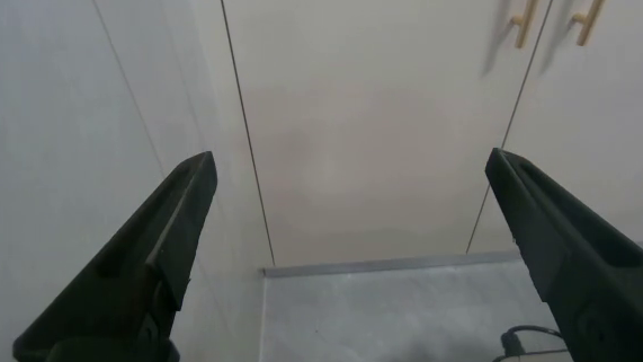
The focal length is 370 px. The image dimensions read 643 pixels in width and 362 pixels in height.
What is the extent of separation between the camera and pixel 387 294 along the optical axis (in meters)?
0.80

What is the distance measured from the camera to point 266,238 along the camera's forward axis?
687mm

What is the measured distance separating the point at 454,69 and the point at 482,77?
0.146 ft

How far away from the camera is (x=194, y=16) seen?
16.26 inches

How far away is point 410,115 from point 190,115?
307 millimetres

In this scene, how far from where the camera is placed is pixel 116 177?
0.739 ft

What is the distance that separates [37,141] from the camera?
0.17 meters

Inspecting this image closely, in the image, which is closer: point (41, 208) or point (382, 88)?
point (41, 208)

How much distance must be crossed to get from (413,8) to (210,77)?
0.863 feet

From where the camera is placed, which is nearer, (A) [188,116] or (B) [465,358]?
(A) [188,116]

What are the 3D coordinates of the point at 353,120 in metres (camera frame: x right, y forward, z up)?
(0.045, 0.527, 0.088)

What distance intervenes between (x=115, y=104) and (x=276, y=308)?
63.3 centimetres

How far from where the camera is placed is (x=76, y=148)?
0.19 m

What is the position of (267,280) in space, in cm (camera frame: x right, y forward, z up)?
(-12.0, 81.1, -21.9)

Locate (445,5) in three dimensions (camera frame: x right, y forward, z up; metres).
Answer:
(0.147, 0.427, 0.208)

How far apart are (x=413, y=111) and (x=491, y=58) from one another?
12.0 centimetres

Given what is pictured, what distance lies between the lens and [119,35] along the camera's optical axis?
0.756ft

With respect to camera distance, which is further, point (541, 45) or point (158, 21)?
point (541, 45)

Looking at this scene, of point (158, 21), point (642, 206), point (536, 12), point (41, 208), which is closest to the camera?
point (41, 208)

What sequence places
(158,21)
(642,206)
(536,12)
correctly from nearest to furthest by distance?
(158,21) < (536,12) < (642,206)

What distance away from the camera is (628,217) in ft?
2.30

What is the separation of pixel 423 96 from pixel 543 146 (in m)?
0.23

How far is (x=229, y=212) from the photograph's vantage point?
1.763ft
